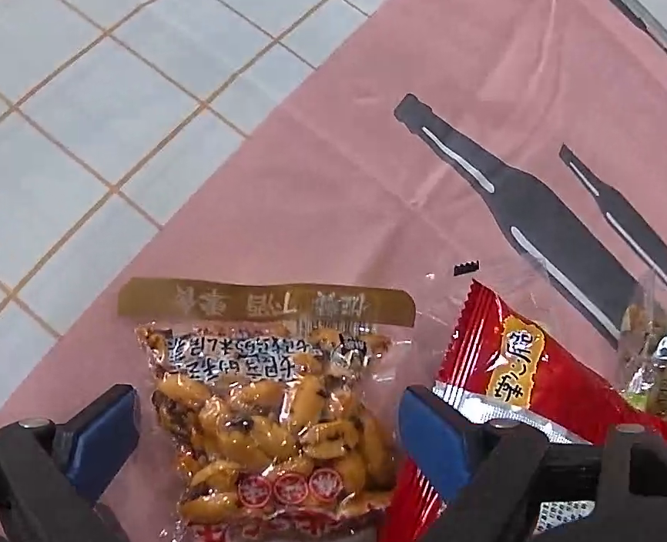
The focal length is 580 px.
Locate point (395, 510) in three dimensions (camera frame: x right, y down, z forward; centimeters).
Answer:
(1.8, 6.5, 14.6)

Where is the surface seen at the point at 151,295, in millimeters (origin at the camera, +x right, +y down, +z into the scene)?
(-53, 7, 162)

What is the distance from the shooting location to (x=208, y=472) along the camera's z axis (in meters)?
0.136

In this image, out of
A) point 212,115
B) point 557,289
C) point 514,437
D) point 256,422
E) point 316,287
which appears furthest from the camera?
point 557,289

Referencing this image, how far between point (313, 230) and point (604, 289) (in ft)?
0.475

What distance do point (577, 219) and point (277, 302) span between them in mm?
165

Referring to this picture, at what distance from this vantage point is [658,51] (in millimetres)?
363

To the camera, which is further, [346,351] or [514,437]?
[346,351]

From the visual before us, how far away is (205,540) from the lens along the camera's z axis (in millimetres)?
132

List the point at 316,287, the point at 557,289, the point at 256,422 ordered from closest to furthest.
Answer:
the point at 256,422 < the point at 316,287 < the point at 557,289

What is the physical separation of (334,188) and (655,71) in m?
0.293

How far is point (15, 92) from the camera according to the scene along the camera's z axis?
17.0cm

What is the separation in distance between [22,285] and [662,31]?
166.5cm

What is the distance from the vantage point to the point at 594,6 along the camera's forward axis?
0.342 metres

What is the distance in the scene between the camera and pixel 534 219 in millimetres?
242

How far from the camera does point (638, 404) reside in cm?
20.5

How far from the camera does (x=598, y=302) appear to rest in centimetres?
24.2

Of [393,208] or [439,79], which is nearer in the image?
[393,208]

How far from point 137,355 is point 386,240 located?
3.79 inches

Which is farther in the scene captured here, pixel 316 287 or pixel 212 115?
pixel 212 115

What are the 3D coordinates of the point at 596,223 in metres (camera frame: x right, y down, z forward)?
(0.129, -0.022, 0.259)

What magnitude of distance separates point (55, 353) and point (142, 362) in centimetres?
2.6

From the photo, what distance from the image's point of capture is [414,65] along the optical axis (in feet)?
0.804
